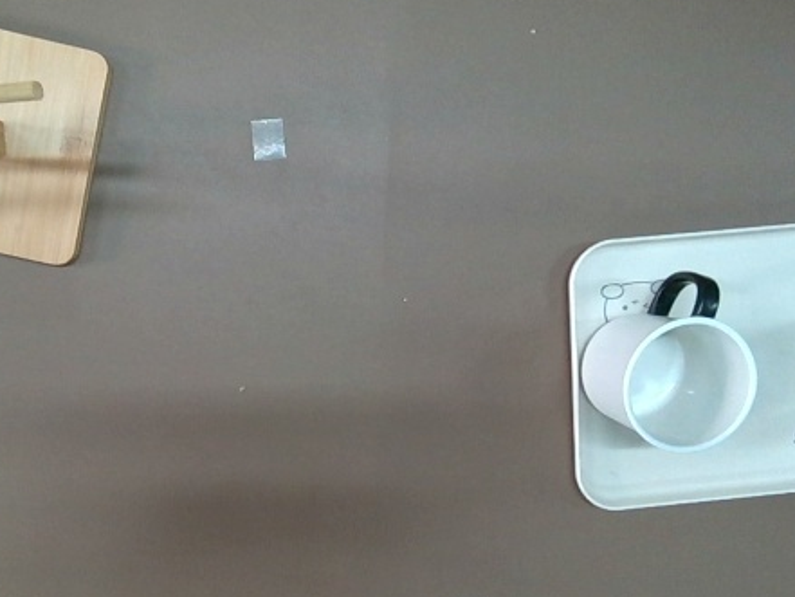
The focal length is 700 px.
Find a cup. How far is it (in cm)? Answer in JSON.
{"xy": [676, 379], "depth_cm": 56.6}
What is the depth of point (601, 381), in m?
0.53
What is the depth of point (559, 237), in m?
0.55
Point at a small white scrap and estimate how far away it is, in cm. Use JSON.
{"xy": [267, 136], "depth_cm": 53.1}
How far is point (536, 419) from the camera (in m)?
0.57
